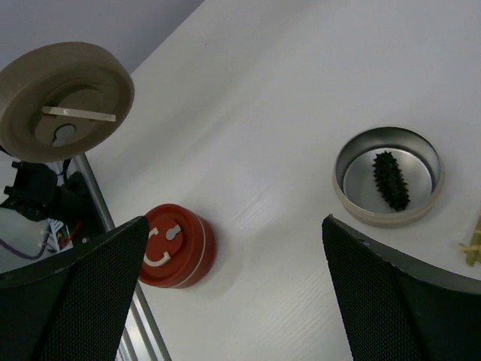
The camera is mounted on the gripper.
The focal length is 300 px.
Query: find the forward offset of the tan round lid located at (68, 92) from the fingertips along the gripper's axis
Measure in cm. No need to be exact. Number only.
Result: 12
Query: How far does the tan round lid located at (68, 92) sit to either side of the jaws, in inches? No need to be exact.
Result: 5 left
